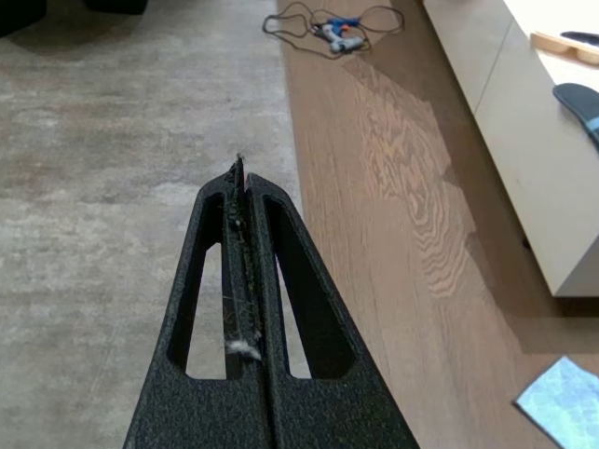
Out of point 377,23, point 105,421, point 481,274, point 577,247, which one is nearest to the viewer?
point 105,421

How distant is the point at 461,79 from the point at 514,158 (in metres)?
0.385

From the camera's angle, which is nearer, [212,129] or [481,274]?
[481,274]

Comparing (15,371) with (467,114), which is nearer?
(15,371)

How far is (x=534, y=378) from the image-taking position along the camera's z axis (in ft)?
4.319

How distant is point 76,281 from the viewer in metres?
1.328

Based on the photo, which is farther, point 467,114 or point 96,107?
point 467,114

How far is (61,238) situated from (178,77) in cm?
70.4

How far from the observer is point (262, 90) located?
1.853m

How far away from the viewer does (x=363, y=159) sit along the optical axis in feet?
5.572

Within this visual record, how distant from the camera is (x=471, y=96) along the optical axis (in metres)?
1.701

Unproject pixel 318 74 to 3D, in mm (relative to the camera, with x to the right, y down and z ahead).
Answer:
(50, -469, 1932)

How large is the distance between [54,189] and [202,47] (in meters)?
0.756

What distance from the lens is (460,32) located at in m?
1.760

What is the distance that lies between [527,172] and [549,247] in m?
0.181

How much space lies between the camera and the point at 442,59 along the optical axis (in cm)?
204.9

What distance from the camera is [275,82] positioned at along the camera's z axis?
188.7cm

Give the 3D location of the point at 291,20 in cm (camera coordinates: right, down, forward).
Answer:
(-3.7, -70.8, 212.3)

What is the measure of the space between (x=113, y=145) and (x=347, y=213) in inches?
26.22

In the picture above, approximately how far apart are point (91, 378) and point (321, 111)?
3.364 feet

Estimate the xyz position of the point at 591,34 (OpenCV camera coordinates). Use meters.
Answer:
(0.577, -0.384, 1.337)

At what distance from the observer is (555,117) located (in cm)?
129.6

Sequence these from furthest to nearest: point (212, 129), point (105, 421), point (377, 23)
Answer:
point (377, 23) > point (212, 129) > point (105, 421)
